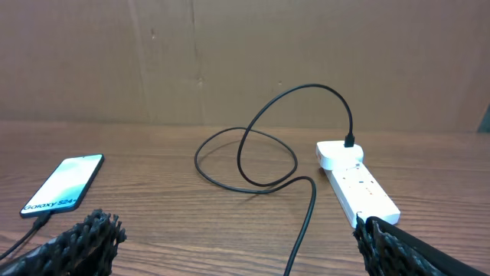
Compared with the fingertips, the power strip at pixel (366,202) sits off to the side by 6.5 inches to the right.
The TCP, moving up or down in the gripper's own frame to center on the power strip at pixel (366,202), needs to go 5.8 inches down.
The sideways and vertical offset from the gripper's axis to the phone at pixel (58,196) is 11.4 inches to the left and 6.8 inches down.
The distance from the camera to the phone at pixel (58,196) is 15.1 inches.
